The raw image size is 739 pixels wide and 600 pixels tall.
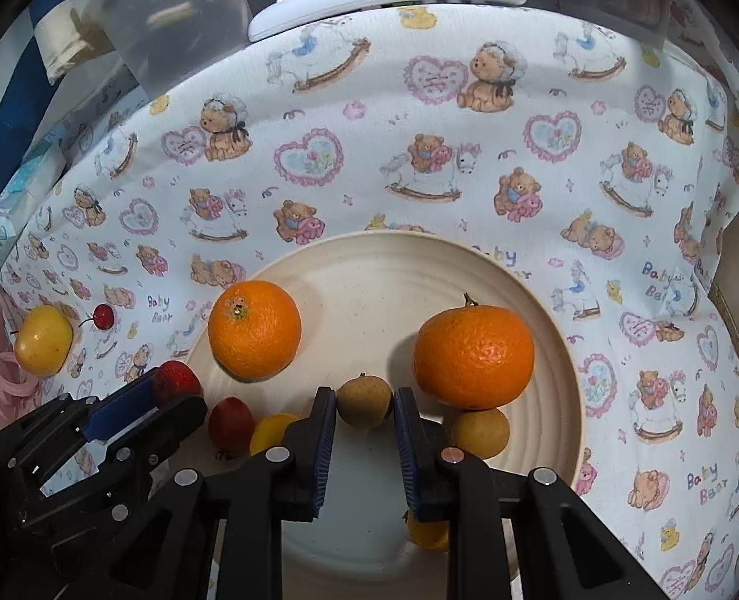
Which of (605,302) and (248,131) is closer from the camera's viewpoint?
(248,131)

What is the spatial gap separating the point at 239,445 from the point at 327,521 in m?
0.055

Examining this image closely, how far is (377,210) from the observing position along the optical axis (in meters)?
0.172

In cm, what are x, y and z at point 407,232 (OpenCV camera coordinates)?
(2.1, -3.8, 16.6)

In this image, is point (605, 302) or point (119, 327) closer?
point (605, 302)

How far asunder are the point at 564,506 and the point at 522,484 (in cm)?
1.5

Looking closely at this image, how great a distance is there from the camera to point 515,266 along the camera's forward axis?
0.174m

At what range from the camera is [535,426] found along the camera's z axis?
0.358 ft

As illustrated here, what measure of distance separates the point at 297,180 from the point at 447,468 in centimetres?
15.0

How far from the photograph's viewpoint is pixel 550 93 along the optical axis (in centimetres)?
10.5

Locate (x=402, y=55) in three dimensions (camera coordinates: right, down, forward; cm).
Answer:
(1.4, -10.6, 10.0)

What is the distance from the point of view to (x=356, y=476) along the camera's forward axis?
0.391 ft

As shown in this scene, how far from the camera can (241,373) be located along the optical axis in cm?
13.8

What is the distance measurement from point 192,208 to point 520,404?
0.211 meters

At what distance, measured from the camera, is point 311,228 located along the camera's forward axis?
18.1 cm

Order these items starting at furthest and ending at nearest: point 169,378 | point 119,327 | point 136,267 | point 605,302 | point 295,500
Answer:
point 119,327
point 136,267
point 605,302
point 169,378
point 295,500

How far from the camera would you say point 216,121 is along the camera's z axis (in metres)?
0.121
